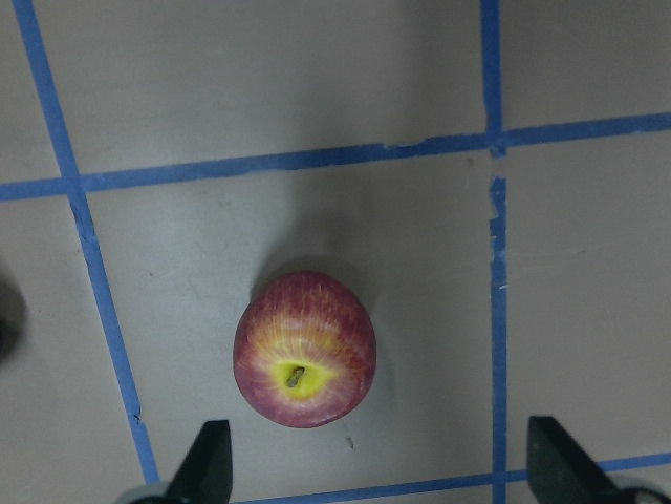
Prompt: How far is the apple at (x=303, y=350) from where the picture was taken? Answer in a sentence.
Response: The apple at (x=303, y=350) sits about 9.6 inches away.

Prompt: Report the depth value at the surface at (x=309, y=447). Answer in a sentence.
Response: That's 13.2 inches.

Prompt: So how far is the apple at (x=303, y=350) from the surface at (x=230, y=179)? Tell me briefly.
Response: ~4.1 inches

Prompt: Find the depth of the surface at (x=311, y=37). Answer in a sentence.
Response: Its depth is about 9.9 inches.

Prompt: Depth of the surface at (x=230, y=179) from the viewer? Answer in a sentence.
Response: I'd say 10.7 inches.

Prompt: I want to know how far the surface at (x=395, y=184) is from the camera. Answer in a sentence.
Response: It's roughly 10.9 inches from the lens.

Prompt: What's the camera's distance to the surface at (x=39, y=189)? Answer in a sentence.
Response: It's about 10.6 inches away.

